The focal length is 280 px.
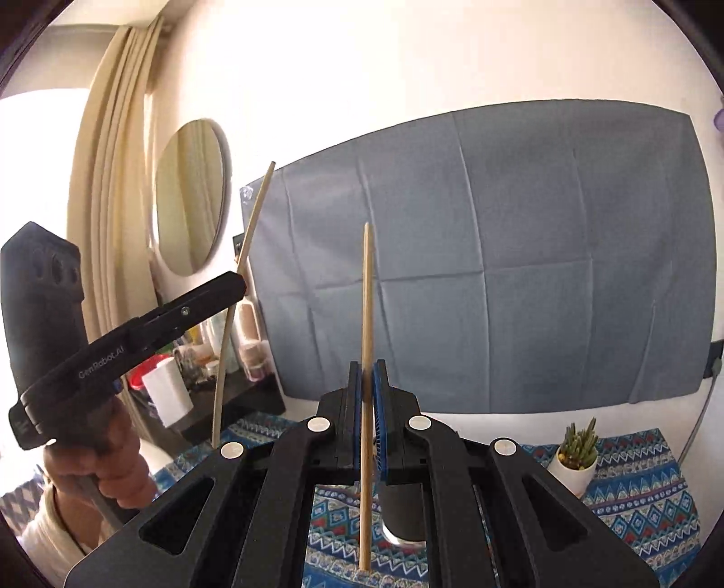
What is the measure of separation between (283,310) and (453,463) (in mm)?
687

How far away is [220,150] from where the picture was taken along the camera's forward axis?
2.209 ft

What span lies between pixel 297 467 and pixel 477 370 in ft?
1.697

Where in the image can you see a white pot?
(570,474)

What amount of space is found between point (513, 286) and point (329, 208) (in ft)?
1.324

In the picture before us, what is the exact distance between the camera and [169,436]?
571mm

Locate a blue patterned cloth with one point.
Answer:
(643, 489)

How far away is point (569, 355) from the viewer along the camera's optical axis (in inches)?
16.15

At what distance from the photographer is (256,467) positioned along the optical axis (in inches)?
2.54

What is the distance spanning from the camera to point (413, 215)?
1.636ft

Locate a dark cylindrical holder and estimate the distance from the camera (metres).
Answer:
(401, 511), 0.257 metres

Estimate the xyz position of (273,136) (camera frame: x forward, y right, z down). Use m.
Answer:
(0.600, -0.225, -0.424)

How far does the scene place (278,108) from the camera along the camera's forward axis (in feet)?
1.877

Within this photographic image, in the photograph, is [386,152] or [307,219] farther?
[307,219]

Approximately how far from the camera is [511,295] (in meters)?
0.446

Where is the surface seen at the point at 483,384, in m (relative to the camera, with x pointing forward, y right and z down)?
(0.507, 0.247, 0.168)

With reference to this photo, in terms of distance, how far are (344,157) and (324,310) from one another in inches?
13.69

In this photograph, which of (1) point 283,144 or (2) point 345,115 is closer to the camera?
(2) point 345,115

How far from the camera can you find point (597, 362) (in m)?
0.382

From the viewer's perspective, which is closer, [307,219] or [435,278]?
[435,278]
